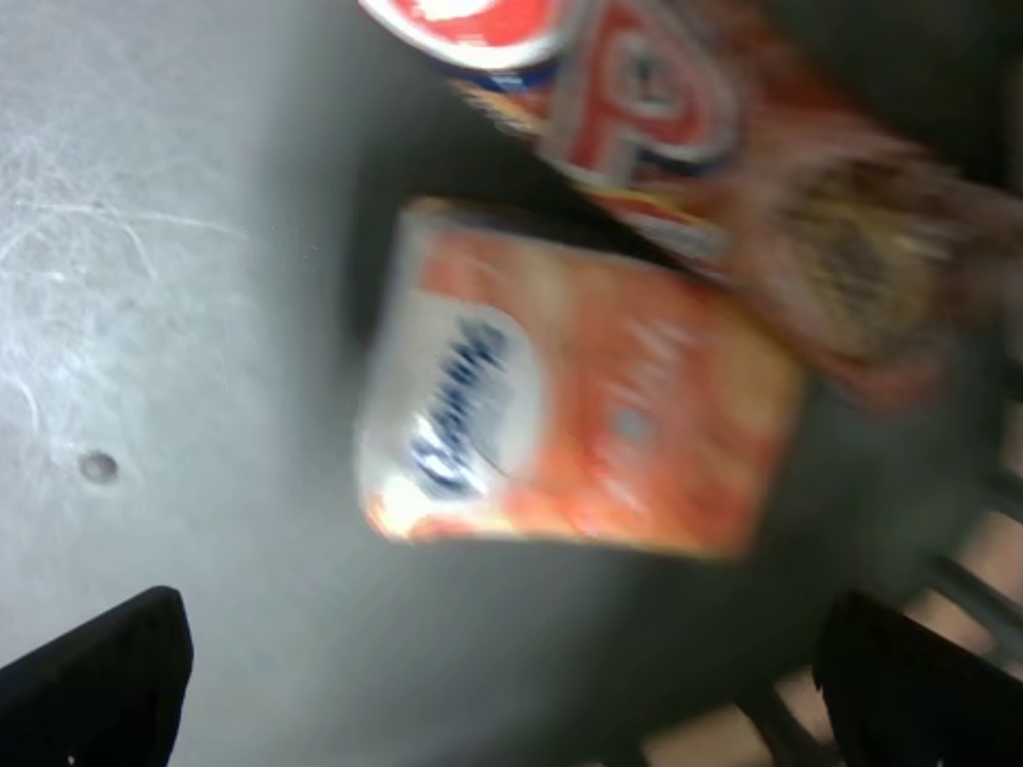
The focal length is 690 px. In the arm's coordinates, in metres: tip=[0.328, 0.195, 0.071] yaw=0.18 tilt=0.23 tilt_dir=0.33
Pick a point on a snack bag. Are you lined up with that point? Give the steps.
Snack bag: pixel (582, 403)
Where the gripper would land: (462, 529)
Offset right in the picture ≈ 0.020 m
Offset up in the picture ≈ 0.020 m
Picture right, in the arm's axes = (cos(yaw), sin(yaw)) = (cos(0.18), sin(0.18)) = (0.984, 0.179)
Picture up, in the arm's axes = (-sin(yaw), cos(yaw)) = (-0.179, 0.984)
Move = offset right * picture right + offset up * picture up = 0.020 * (0.984, 0.179) + 0.020 * (-0.179, 0.984) = (0.016, 0.023) m
New position = tip + move = (0.328, 0.195) + (0.016, 0.023) = (0.344, 0.218) m
Length of the move = sqrt(0.016^2 + 0.023^2) = 0.028 m
Lined up (within 0.02 m)? 0.028 >= 0.02, so no
